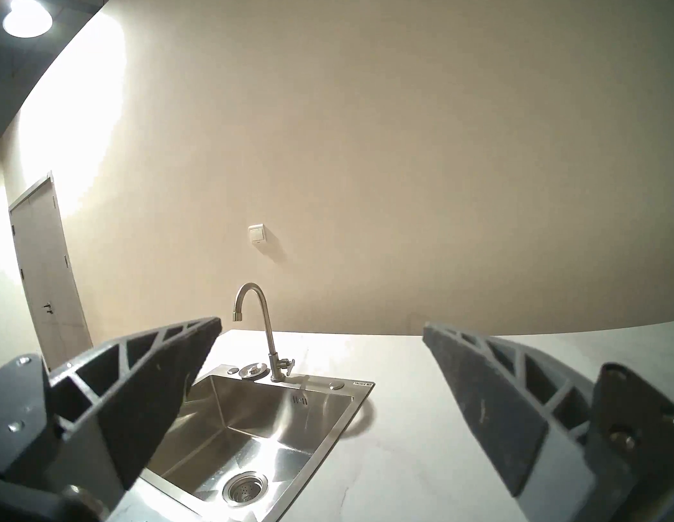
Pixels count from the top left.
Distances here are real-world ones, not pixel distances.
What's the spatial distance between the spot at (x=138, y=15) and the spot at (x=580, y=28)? 209.4 cm
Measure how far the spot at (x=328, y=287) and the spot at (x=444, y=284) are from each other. 45.2 cm
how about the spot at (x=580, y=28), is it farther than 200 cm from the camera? No
